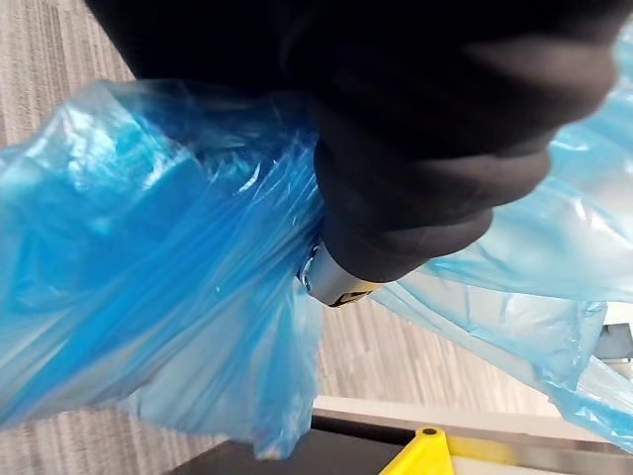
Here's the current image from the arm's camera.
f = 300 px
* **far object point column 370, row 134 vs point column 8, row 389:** point column 8, row 389
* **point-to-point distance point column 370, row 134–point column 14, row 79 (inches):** 28.7
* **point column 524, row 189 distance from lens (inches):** 3.0
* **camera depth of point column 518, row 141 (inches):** 2.5
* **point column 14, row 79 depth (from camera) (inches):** 19.4
